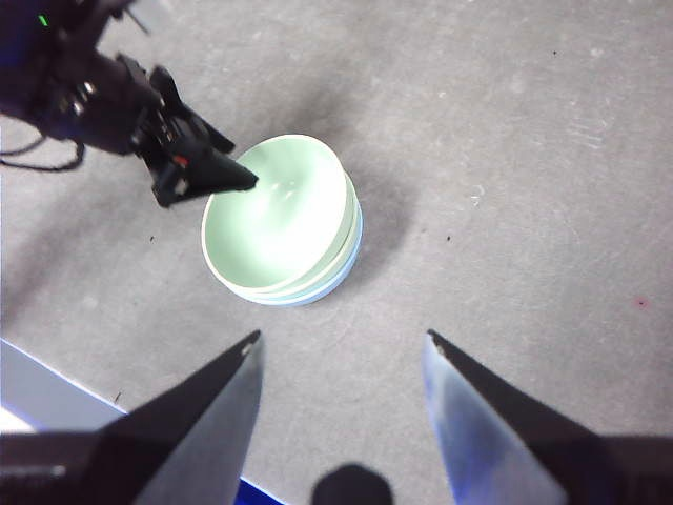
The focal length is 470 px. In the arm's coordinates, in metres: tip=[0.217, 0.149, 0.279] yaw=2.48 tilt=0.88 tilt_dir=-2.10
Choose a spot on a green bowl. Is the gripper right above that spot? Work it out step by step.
Green bowl: at (267, 234)
Spot straight below the gripper: (395, 450)
Gap right in the image: about -0.106 m
Gap up in the image: about 0.181 m
Image right, in the arm's axes = (cos(yaw), sin(yaw)) = (cos(2.48), sin(2.48)) = (-0.789, 0.614)
Image up, in the arm's axes = (-sin(yaw), cos(yaw)) = (-0.614, -0.789)
Move = gap right * image right + gap up * image up = -0.106 * (-0.789, 0.614) + 0.181 * (-0.614, -0.789) = (-0.027, -0.208) m
Target = tip + move = (0.217, 0.149) + (-0.027, -0.208) = (0.190, -0.059) m
Distance to move = sqrt((-0.027)^2 + (-0.208)^2) = 0.210 m
Lined up (within 0.02 m)? 0.210 >= 0.02, so no
